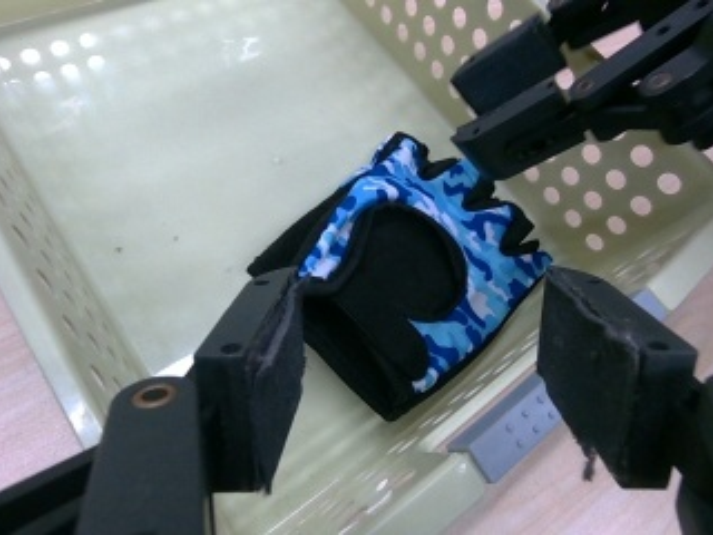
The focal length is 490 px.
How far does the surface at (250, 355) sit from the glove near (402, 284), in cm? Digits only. 12.7
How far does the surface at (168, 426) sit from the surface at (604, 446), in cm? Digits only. 6.5
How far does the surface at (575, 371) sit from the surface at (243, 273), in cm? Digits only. 15.6
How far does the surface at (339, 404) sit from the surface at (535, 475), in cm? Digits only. 8.6
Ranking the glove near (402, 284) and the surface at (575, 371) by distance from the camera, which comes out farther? glove near (402, 284)
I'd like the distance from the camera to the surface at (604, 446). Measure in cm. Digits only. 7.4
